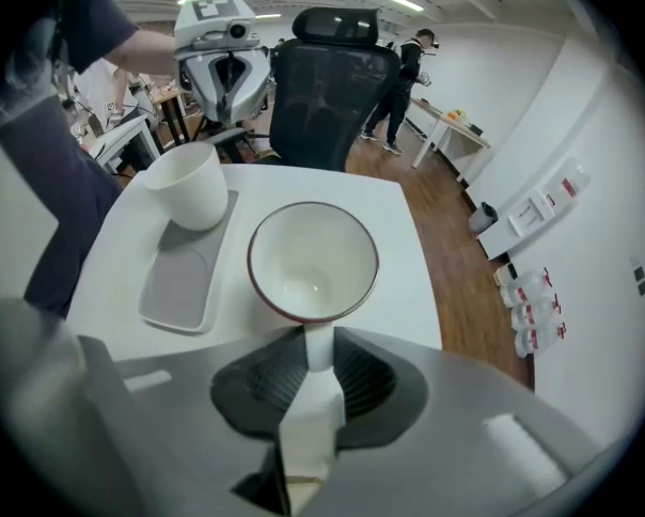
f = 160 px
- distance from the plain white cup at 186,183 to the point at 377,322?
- Approx. 24.2 cm
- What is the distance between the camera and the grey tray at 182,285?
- Approx. 14.2 cm
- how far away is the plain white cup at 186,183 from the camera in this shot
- Approx. 11.1 cm
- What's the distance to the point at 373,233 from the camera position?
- Approx. 23.3 cm
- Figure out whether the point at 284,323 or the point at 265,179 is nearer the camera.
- The point at 284,323
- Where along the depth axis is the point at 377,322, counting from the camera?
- Approx. 17.7 cm
